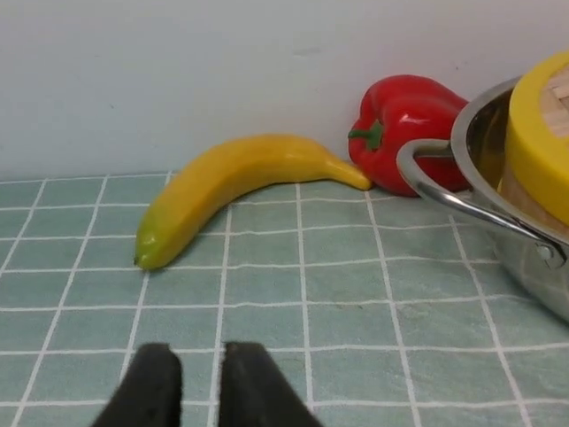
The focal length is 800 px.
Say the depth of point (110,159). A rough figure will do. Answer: 56 centimeters
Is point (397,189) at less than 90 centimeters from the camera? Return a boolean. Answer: true
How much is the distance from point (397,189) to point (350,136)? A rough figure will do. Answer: 5 centimeters
